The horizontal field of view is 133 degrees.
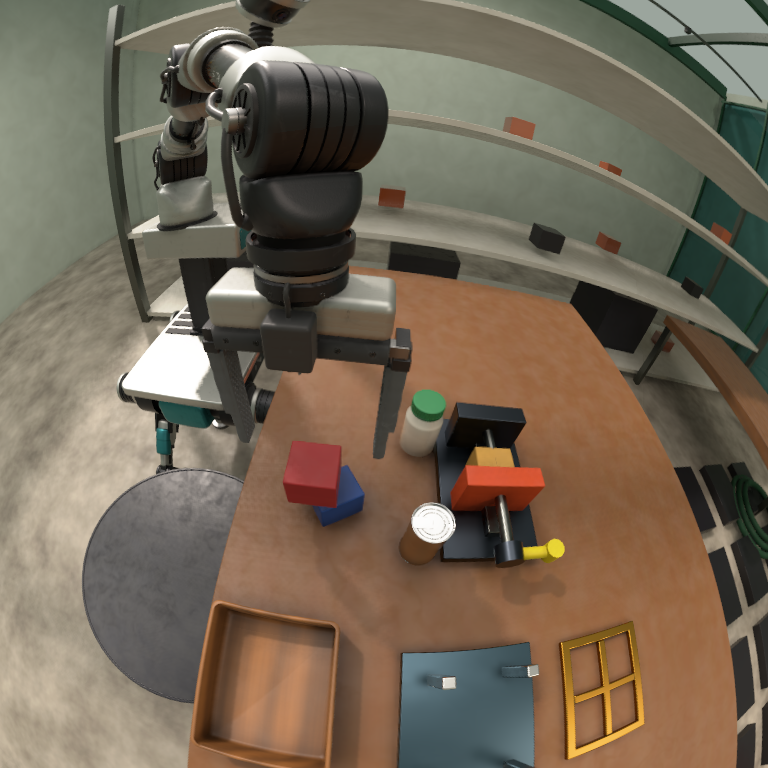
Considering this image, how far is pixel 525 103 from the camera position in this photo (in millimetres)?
2912

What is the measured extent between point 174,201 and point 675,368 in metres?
3.65

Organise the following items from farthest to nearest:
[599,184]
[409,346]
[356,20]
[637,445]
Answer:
[599,184]
[356,20]
[637,445]
[409,346]

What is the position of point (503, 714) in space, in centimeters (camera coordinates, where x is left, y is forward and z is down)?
(-13.5, 22.0, 37.3)

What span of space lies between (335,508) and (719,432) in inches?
131.94

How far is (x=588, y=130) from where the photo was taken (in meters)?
2.99

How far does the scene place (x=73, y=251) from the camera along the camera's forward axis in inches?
107.35

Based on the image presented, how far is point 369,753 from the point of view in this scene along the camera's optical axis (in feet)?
0.63

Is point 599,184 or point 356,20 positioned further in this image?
point 599,184

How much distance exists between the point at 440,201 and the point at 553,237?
2.94 metres

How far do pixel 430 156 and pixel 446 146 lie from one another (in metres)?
0.26

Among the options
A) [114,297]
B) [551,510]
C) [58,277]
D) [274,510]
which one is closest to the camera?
[274,510]

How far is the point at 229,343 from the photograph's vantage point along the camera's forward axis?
0.717 feet

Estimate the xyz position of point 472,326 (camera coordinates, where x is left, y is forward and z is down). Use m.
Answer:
(-0.225, 0.810, -0.146)

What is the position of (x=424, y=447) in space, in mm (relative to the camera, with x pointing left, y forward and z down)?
(-60, 484, 95)

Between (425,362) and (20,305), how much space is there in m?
4.54

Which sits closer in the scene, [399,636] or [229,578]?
[399,636]

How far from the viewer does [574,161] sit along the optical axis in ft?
3.96

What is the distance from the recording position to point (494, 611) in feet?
1.09

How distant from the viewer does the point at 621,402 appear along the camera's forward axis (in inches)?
26.23

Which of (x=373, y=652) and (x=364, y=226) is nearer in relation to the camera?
(x=373, y=652)

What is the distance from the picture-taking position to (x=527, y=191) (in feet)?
12.42

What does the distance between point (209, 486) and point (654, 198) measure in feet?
7.92
